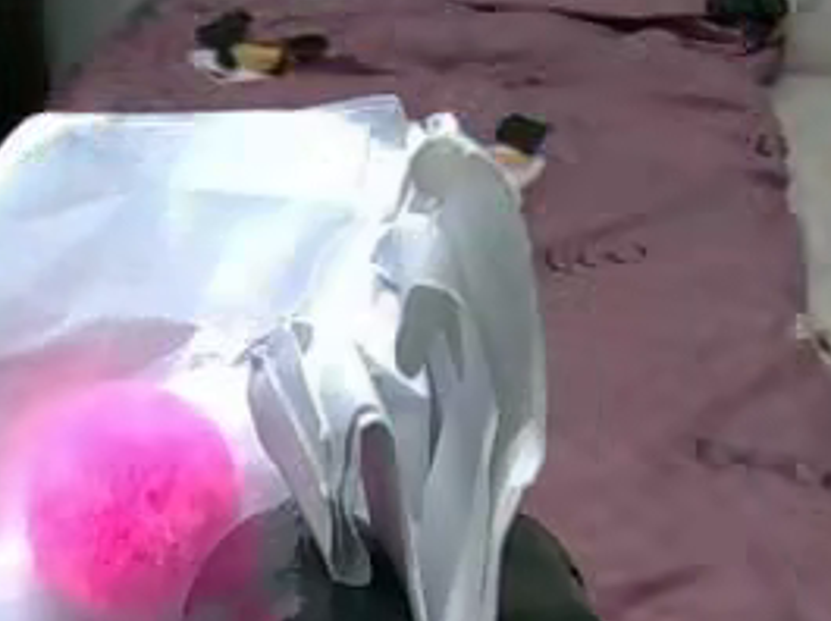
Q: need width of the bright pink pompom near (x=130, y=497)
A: The width of the bright pink pompom near (x=130, y=497) is 0.7 inches.
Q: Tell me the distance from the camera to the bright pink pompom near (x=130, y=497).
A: The z-distance from the camera to the bright pink pompom near (x=130, y=497) is 4.2 inches.
